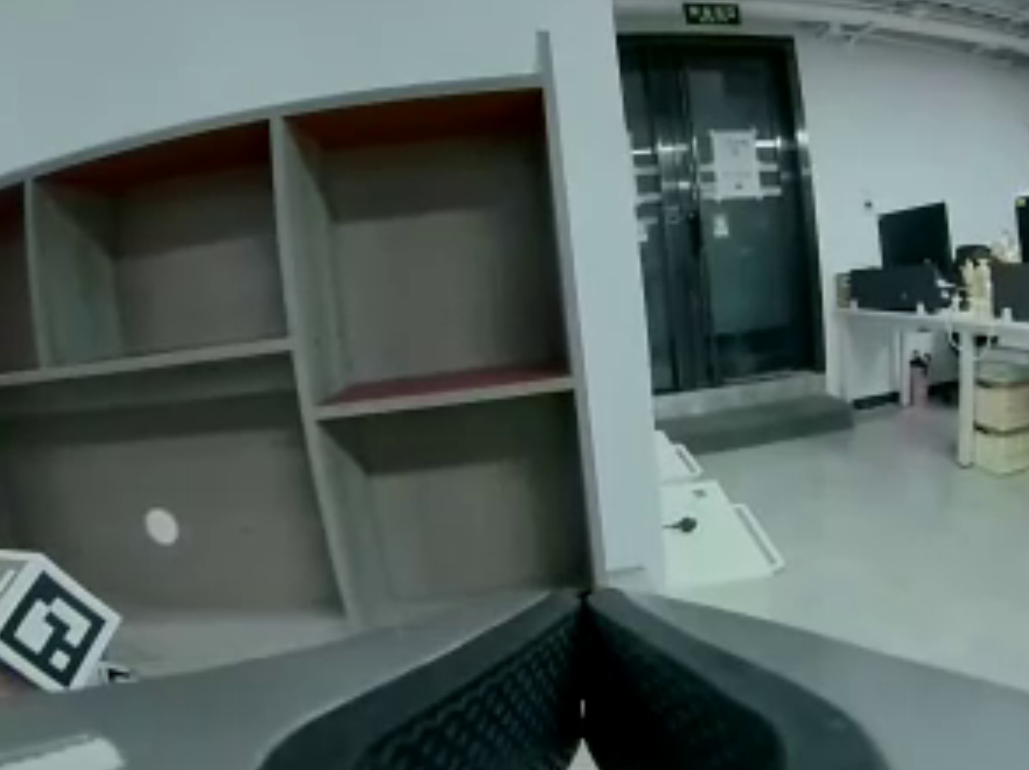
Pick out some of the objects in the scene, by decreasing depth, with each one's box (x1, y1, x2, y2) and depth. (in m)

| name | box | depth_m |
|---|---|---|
| black glass door | [620, 38, 819, 392] | 3.462 |
| black computer monitor | [878, 203, 956, 276] | 2.702 |

